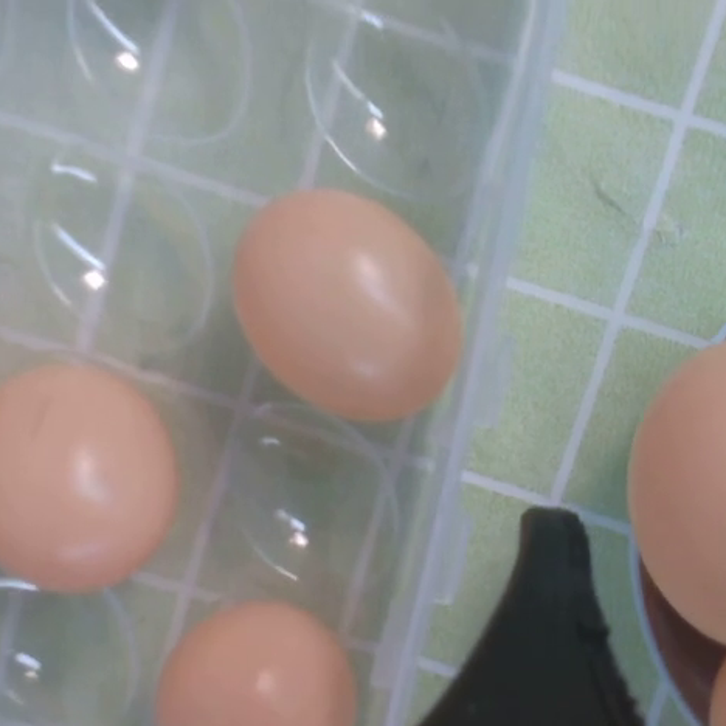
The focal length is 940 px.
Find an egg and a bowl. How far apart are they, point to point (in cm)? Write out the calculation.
Egg: pixel (348, 309), depth ≈ 18.0 cm
Bowl: pixel (689, 660), depth ≈ 19.3 cm
Offset across the image ≈ 9.8 cm
Depth offset = 19.3 − 18.0 = 1.3 cm
Distance = √(offset across the image² + depth offset²) = √(9.8² + 1.3²) = 9.9 cm
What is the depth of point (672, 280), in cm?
22.0
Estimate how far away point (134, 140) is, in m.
0.219
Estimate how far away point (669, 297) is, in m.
0.220
